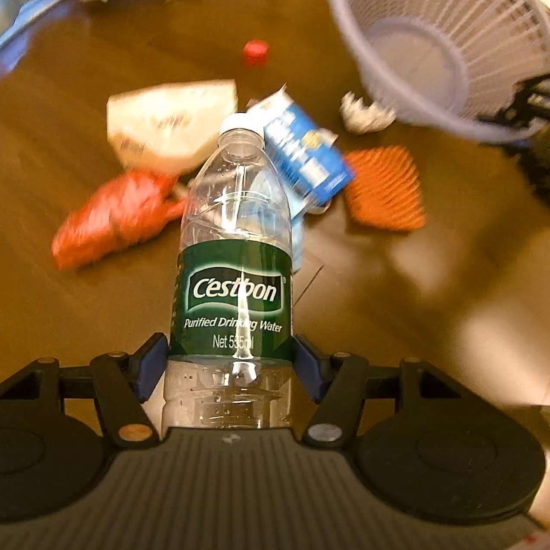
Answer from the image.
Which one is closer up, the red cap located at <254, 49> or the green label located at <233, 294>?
The green label

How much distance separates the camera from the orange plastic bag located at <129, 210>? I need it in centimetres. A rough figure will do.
28 cm

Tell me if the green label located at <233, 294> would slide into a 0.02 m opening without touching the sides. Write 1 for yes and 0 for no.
0

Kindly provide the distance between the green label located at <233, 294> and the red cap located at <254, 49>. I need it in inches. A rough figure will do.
15 in

